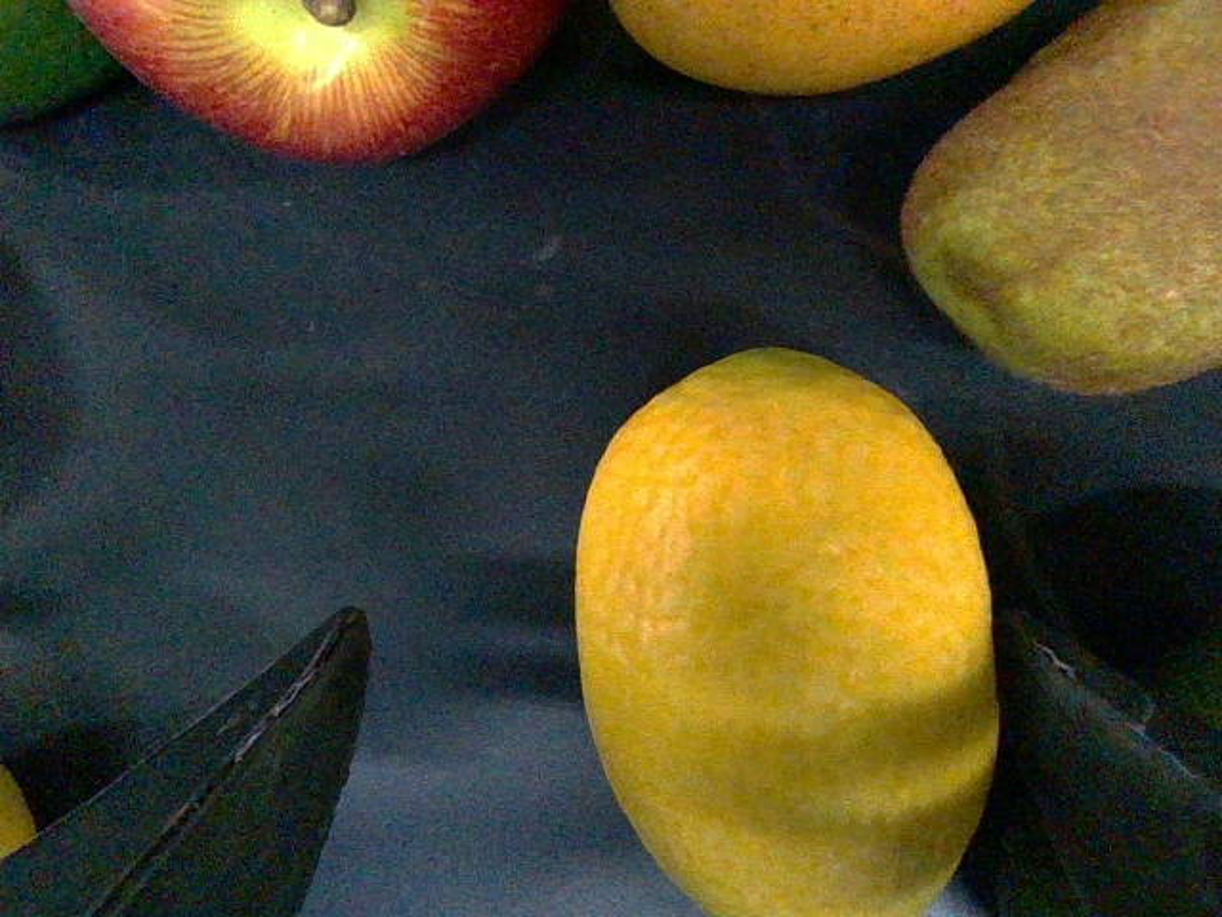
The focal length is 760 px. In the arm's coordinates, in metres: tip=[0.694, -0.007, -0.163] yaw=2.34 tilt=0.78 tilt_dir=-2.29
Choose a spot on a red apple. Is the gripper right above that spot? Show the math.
Red apple: pixel (316, 65)
Where the gripper would land: (671, 638)
Error right in the picture: about -0.049 m
Error up in the picture: about 0.076 m
Picture right, in the arm's axes = (cos(yaw), sin(yaw)) = (cos(2.34), sin(2.34)) = (-0.696, 0.718)
Picture up, in the arm's axes = (-sin(yaw), cos(yaw)) = (-0.718, -0.696)
Move = error right * picture right + error up * picture up = -0.049 * (-0.696, 0.718) + 0.076 * (-0.718, -0.696) = (-0.020, -0.088) m
Target = tip + move = (0.694, -0.007) + (-0.020, -0.088) = (0.674, -0.095) m
Distance to move = sqrt((-0.020)^2 + (-0.088)^2) = 0.090 m
Lined up (within 0.02 m)? 0.090 >= 0.02, so no
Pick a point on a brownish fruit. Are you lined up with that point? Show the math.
Brownish fruit: pixel (1079, 213)
Where the gripper would land: (671, 638)
Error right in the picture: about 0.053 m
Error up in the picture: about 0.053 m
Picture right, in the arm's axes = (cos(yaw), sin(yaw)) = (cos(2.34), sin(2.34)) = (-0.696, 0.718)
Picture up, in the arm's axes = (-sin(yaw), cos(yaw)) = (-0.718, -0.696)
Move = error right * picture right + error up * picture up = 0.053 * (-0.696, 0.718) + 0.053 * (-0.718, -0.696) = (-0.075, 0.001) m
Target = tip + move = (0.694, -0.007) + (-0.075, 0.001) = (0.619, -0.006) m
Distance to move = sqrt((-0.075)^2 + 0.001^2) = 0.075 m
Lined up (within 0.02 m)? 0.075 >= 0.02, so no
